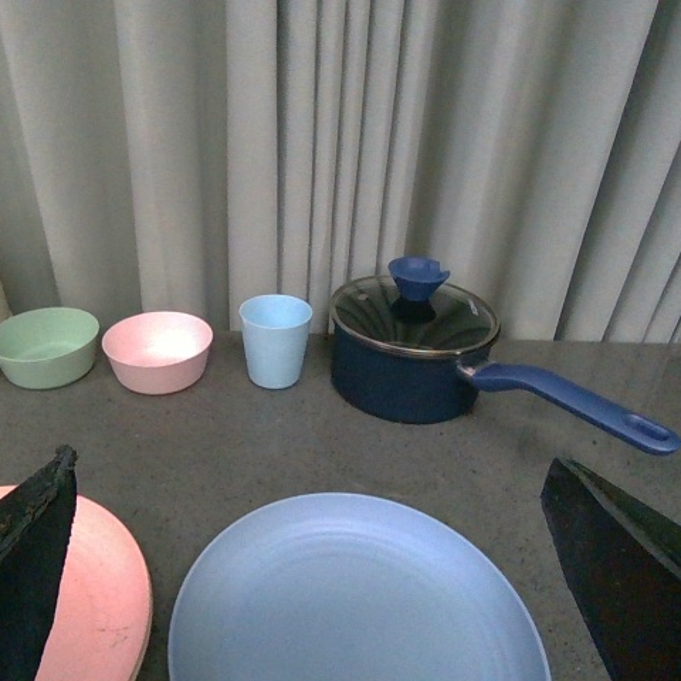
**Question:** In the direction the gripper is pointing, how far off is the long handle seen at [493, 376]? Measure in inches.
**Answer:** 13 in.

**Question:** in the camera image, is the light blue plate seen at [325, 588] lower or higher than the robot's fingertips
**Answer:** Lower.

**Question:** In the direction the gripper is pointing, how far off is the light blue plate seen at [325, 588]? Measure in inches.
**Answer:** 7 in.

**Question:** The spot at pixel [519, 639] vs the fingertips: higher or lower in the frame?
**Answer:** Lower.

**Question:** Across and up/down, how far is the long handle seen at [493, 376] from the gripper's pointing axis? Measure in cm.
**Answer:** 20 cm right; 20 cm down.

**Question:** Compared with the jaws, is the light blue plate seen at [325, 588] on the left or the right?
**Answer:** Right.

